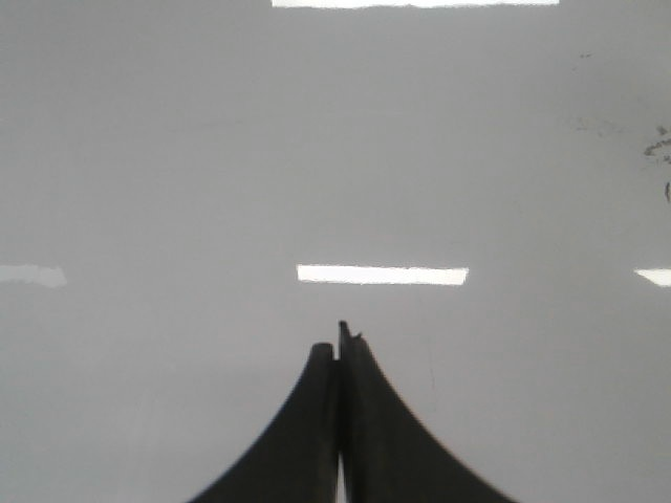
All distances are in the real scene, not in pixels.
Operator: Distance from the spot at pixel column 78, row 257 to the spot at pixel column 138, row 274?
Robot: around 1.8 in
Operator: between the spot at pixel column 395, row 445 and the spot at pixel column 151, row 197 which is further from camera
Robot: the spot at pixel column 151, row 197
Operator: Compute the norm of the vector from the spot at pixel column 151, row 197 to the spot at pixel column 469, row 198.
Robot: around 9.2 in
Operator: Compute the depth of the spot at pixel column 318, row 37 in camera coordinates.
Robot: around 16.0 in
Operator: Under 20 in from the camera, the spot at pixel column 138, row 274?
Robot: yes
